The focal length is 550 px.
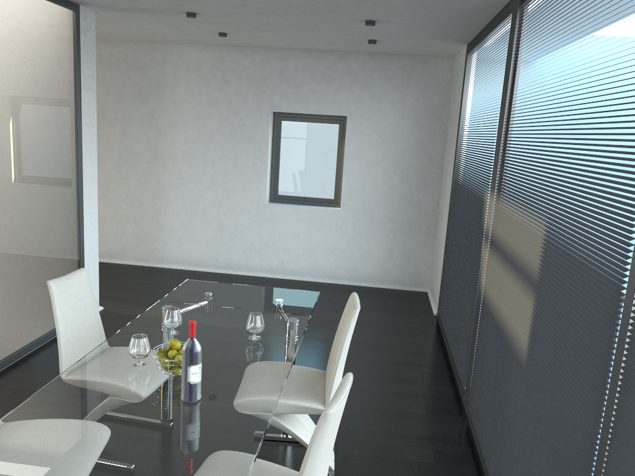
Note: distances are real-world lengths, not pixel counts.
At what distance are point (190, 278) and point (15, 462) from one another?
4.82 meters

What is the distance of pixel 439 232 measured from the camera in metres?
6.14

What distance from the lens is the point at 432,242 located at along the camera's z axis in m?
6.50

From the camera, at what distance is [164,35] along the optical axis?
19.1 ft

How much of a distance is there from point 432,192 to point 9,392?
462cm

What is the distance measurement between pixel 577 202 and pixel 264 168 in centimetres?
480

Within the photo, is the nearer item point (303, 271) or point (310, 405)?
point (310, 405)

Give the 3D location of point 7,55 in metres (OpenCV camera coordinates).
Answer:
(-2.09, -1.23, 3.71)

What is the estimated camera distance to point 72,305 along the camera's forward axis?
2.96 m

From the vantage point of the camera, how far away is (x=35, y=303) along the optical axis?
4254mm

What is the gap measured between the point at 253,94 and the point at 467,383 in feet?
13.6

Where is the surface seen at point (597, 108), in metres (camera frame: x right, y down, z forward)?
(1.00, -0.46, 1.97)

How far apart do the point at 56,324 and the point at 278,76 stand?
428 cm

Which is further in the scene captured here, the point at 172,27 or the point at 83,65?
the point at 172,27

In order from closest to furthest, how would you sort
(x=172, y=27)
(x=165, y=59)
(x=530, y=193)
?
(x=530, y=193) < (x=172, y=27) < (x=165, y=59)

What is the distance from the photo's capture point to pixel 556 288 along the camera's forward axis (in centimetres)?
214

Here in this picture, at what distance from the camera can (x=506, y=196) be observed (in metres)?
3.12

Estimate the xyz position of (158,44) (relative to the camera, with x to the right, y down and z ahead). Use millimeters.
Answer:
(-1860, -2266, 6429)

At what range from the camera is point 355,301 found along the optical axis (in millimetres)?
2874

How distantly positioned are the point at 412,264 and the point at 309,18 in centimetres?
322

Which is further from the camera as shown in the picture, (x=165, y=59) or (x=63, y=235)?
(x=165, y=59)

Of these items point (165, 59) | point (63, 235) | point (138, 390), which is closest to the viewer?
point (138, 390)

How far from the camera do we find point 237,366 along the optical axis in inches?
99.0
